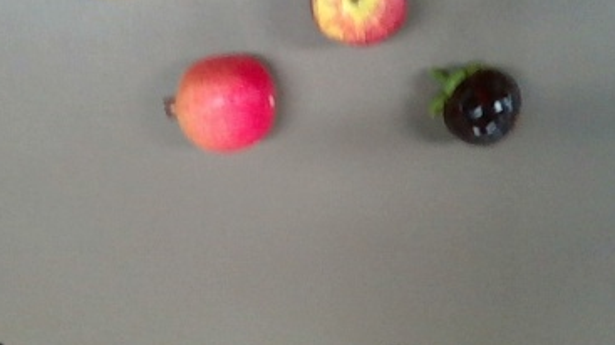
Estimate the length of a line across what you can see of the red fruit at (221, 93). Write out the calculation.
Actual size ≈ 7.4 cm
Opposite edges: (221, 56), (221, 151)
Size in the image = 151 − 56 = 95 px
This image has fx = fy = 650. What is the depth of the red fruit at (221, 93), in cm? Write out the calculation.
Distance = focal length × actual size ÷ size in the image = 650 × 7.4 ÷ 95 = 50.6 cm
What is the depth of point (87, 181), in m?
0.58
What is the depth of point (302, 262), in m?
0.58
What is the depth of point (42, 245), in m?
0.60
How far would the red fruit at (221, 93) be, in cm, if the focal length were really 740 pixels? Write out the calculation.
Distance = focal length × actual size ÷ size in the image = 740 × 7.4 ÷ 95 = 57.6 cm
